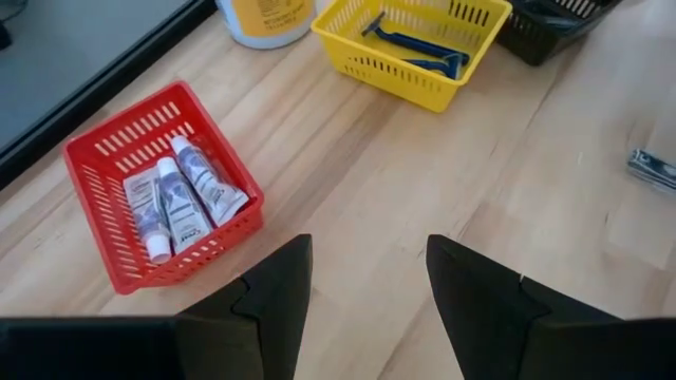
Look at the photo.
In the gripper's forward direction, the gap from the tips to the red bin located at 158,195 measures 179 mm.
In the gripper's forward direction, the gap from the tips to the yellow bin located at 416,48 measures 293 mm.
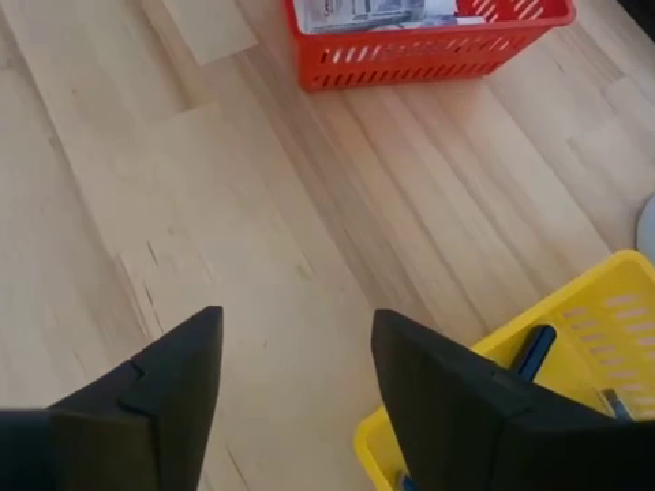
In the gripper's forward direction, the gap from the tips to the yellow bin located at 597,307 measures 93 mm.
